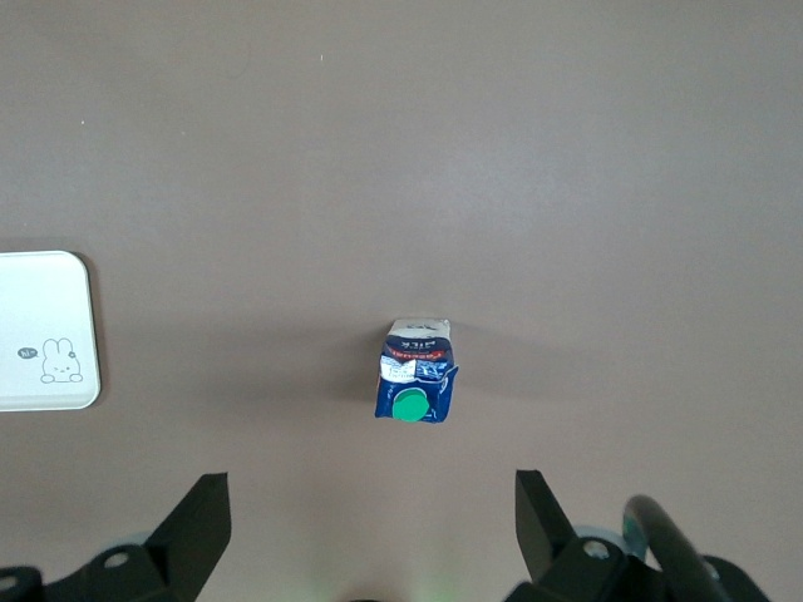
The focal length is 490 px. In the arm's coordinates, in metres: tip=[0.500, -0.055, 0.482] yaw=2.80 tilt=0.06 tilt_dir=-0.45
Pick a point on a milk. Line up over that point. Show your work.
Milk: at (414, 385)
Where the gripper would land: (415, 308)
Error right in the picture: about 0.004 m
Error up in the picture: about -0.048 m
Picture right, in the arm's axes = (cos(yaw), sin(yaw)) = (cos(2.80), sin(2.80)) = (-0.942, 0.335)
Picture up, in the arm's axes = (-sin(yaw), cos(yaw)) = (-0.335, -0.942)
Move = error right * picture right + error up * picture up = 0.004 * (-0.942, 0.335) + (-0.048) * (-0.335, -0.942) = (0.012, 0.047) m
New position = tip + move = (0.500, -0.055) + (0.012, 0.047) = (0.512, -0.008) m
Distance to move = sqrt(0.012^2 + 0.047^2) = 0.049 m
Lined up already (within 0.02 m)? 0.049 >= 0.02, so no
